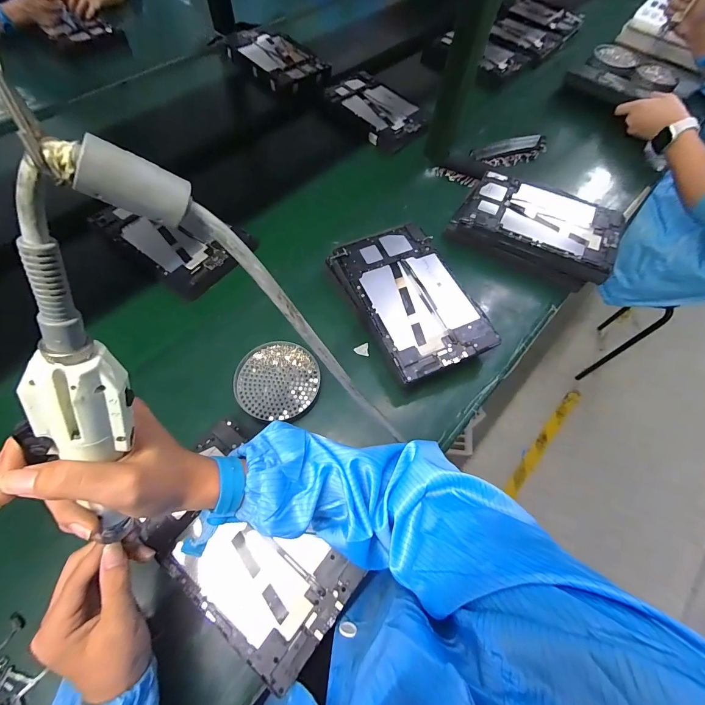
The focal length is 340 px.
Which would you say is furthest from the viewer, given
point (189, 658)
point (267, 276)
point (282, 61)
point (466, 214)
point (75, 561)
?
point (282, 61)

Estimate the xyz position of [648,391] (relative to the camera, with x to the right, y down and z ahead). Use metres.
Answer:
(1.064, 0.139, 1.237)

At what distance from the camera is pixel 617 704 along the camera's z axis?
0.15m

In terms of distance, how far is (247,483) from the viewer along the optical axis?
0.902 ft

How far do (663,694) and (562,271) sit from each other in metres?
0.54

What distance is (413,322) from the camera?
18.92 inches

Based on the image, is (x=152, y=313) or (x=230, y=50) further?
(x=230, y=50)

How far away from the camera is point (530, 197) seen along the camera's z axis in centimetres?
60.6

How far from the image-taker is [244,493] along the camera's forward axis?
276mm

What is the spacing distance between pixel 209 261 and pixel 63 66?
0.82 metres

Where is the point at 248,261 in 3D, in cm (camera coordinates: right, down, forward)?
(-5.0, -4.4, 16.7)

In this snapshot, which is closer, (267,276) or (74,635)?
(267,276)

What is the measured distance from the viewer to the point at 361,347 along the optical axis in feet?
1.70

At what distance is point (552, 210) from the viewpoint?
59.5 centimetres

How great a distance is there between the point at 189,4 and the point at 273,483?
1.54m

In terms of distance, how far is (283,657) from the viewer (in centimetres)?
33.6

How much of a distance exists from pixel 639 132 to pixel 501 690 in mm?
1037

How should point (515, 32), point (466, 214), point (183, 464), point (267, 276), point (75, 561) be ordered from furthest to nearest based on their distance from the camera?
1. point (515, 32)
2. point (466, 214)
3. point (75, 561)
4. point (183, 464)
5. point (267, 276)

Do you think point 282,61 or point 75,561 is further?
point 282,61

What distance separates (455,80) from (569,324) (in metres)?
1.16

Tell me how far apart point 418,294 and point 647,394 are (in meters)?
1.23

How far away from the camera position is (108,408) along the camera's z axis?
0.18 m

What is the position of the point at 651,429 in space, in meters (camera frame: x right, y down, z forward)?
(1.045, 0.269, 1.203)
